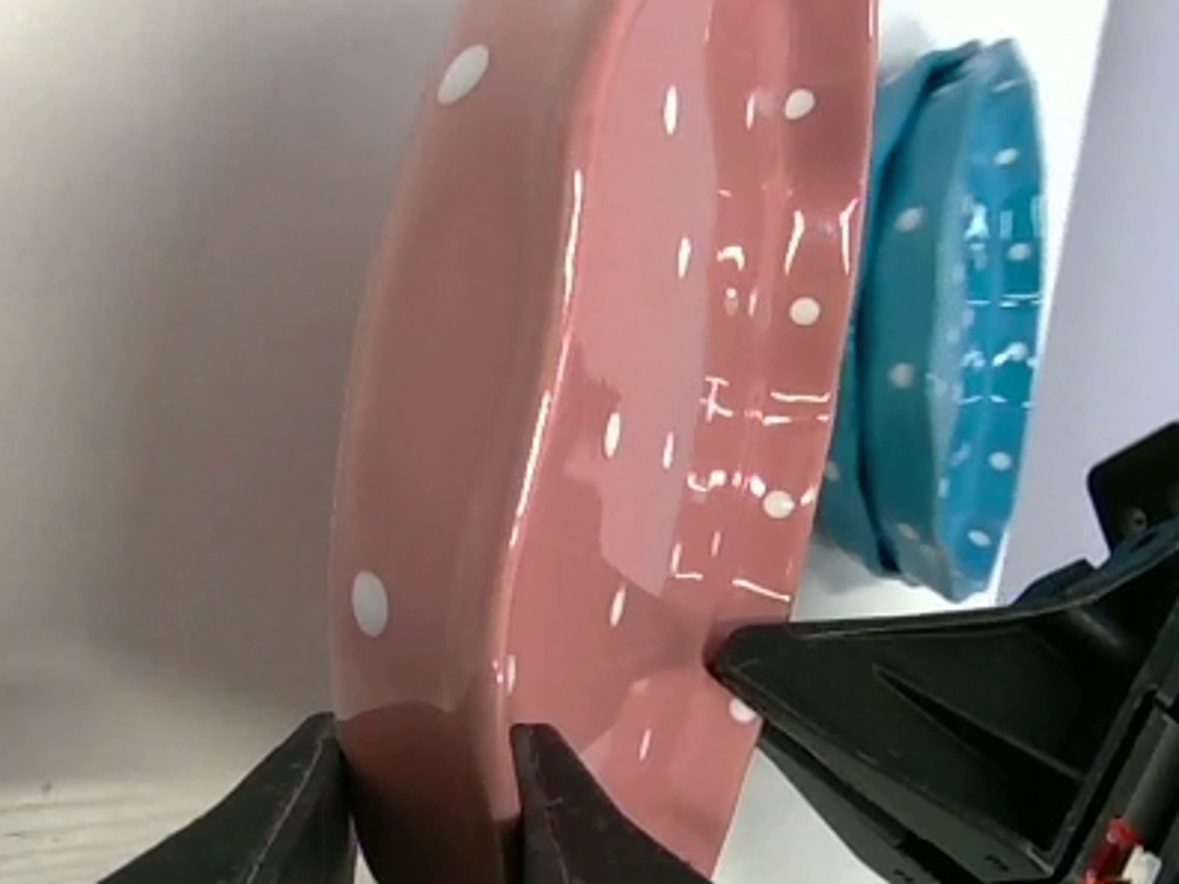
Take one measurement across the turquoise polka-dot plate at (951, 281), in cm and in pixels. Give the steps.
Physical size ≈ 17.4 cm
Edge pixels: (938, 590), (960, 52)
Apparent size = √((960 − 938)² + (590 − 52)²) = 538 px
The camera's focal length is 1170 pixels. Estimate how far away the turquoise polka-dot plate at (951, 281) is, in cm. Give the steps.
Depth = focal length × physical size / apparent size = 1170 × 17.4 / 538 = 37.8 cm
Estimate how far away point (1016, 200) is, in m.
0.450
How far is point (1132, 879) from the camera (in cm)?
23.3
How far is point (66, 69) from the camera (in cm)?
16.6
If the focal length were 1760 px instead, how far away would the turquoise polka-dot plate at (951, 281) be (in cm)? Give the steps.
Depth = focal length × physical size / apparent size = 1760 × 17.4 / 538 = 56.9 cm
